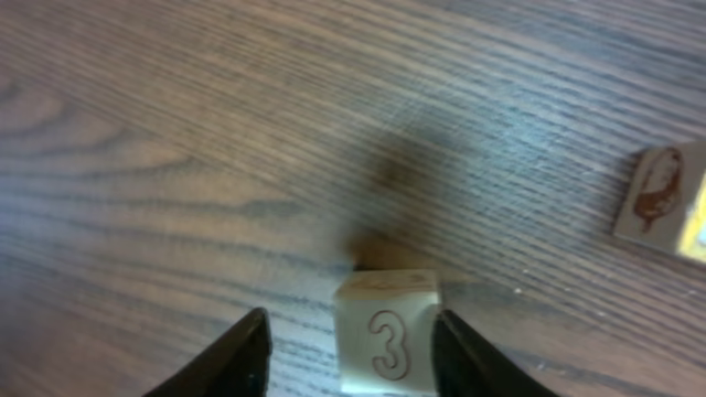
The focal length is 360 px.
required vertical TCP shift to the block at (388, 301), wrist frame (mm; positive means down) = -7
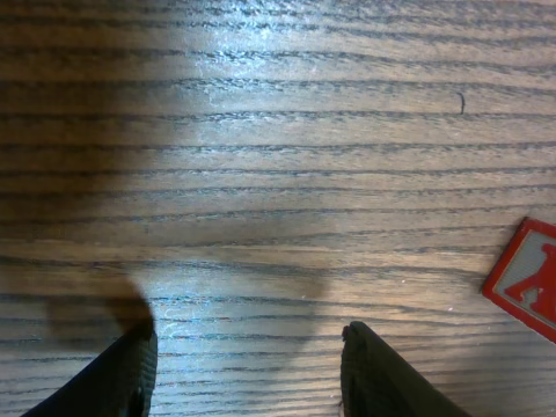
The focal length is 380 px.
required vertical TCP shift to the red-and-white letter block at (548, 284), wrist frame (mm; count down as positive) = -5
